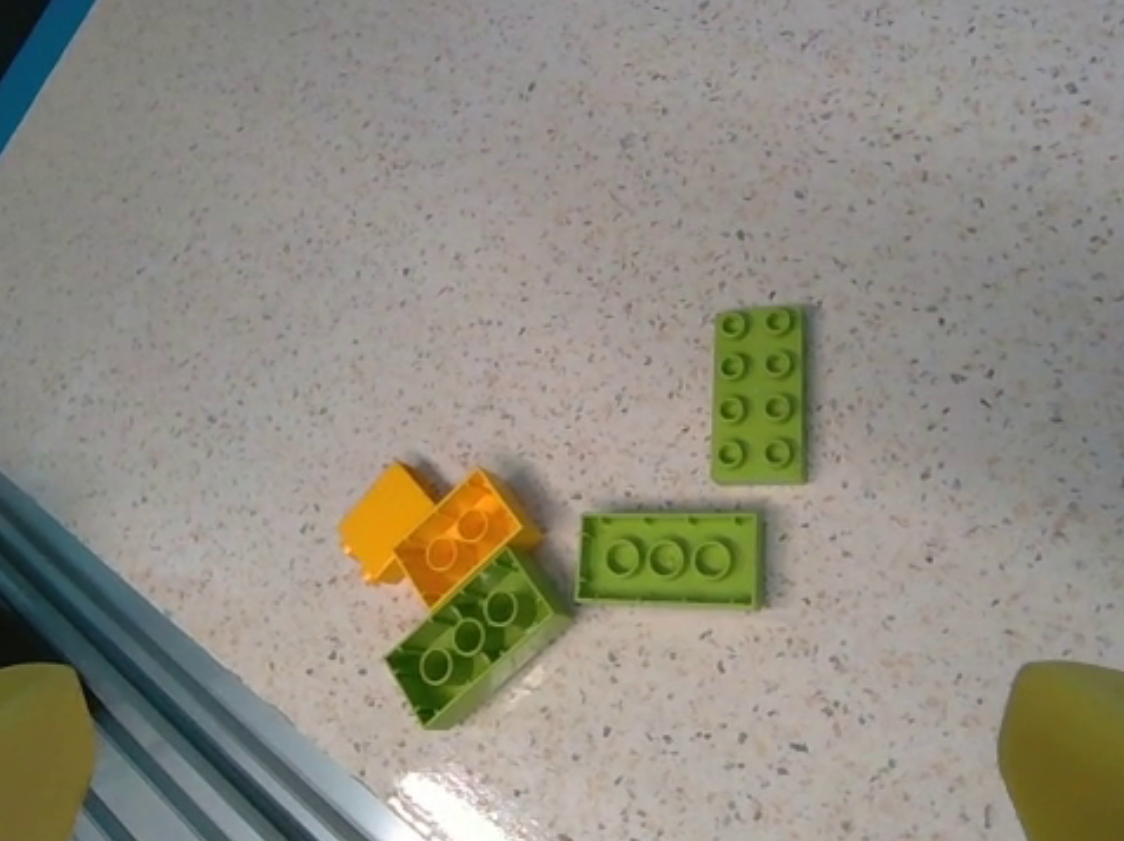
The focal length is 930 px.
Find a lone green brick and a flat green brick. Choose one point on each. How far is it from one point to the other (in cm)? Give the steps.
Lone green brick: pixel (759, 394), depth ≈ 32.4 cm
Flat green brick: pixel (668, 557), depth ≈ 32.0 cm
Gap in the image plane ≈ 6.5 cm
Depth gap = 32.4 − 32.0 = 0.4 cm
Total distance = √(gap in the image plane² + depth gap²) = √(6.5² + 0.4²) = 6.5 cm
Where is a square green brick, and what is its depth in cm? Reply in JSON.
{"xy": [474, 637], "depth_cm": 33.8}
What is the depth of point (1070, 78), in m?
0.32
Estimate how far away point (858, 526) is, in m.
0.30
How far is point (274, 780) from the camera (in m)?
0.37
